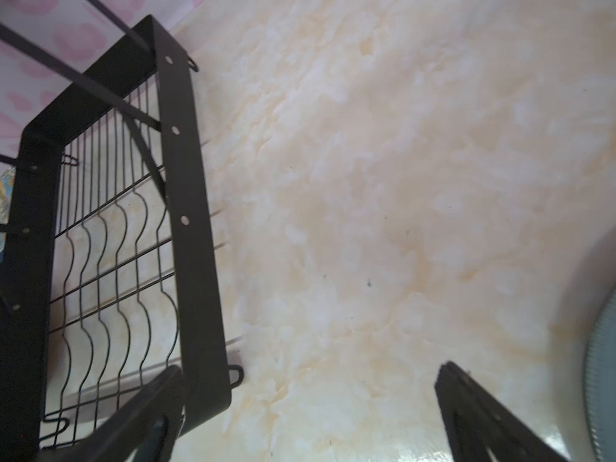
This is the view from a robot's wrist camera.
Input: Is the spot at pixel (29, 65) or the spot at pixel (110, 344) the nearer one?
Output: spot at pixel (110, 344)
Input: Depth to the spot at pixel (157, 335), please. Report lengths in cm. Number only.
Output: 29.4
Input: is the spot at pixel (489, 101) nearer to camera compared to the spot at pixel (344, 54)
Output: yes
